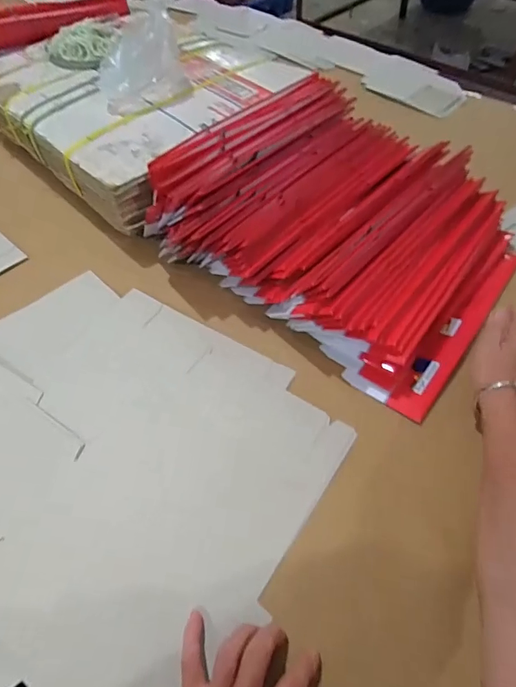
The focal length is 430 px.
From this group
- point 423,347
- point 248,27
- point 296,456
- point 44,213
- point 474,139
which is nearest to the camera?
point 296,456

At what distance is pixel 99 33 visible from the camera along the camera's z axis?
794 millimetres

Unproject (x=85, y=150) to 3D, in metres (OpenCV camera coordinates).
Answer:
(-0.253, -0.283, 0.645)

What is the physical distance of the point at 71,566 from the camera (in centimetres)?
41.4

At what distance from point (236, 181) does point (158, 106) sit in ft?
0.804

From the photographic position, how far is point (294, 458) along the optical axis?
0.475 metres

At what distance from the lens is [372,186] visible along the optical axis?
619 mm

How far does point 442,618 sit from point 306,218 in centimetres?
47.0

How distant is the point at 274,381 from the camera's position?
53.2 cm

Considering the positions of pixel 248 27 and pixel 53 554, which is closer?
pixel 53 554

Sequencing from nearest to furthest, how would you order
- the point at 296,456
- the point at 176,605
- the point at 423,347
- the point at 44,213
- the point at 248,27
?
the point at 176,605 → the point at 296,456 → the point at 423,347 → the point at 44,213 → the point at 248,27

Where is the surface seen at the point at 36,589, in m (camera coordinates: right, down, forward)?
(-0.205, 0.227, 0.400)

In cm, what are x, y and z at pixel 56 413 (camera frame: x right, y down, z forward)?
(-23.1, 8.1, 50.0)

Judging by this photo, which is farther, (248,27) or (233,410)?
(248,27)

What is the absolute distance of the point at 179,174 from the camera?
56.7 cm

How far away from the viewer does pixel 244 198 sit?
57.7cm

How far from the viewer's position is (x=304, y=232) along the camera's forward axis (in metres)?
0.572

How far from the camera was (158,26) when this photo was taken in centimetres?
65.3

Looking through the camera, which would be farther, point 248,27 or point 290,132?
point 248,27

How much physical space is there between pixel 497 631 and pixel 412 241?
1.360ft

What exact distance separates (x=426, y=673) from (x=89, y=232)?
2.329 ft

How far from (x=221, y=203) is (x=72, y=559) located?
438 mm

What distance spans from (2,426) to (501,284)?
2.211ft
